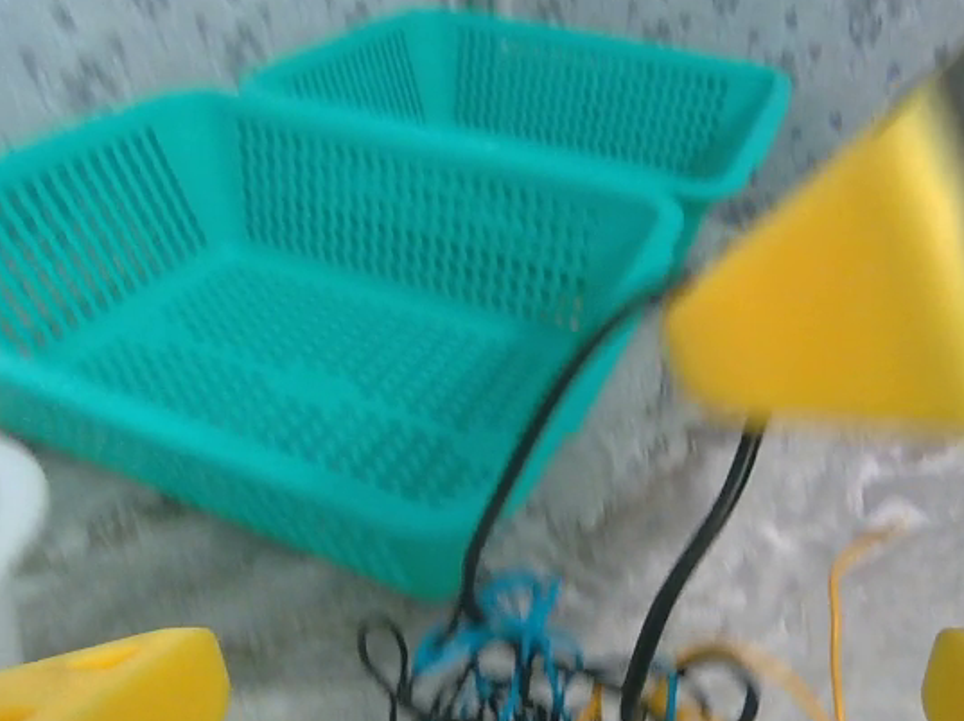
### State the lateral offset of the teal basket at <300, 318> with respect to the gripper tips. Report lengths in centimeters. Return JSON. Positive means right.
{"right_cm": -17.3}

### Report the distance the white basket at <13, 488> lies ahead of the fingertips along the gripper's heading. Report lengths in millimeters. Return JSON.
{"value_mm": 109}

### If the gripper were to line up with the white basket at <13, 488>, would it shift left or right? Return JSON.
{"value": "left"}

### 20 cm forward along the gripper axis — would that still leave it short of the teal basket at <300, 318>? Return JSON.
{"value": true}

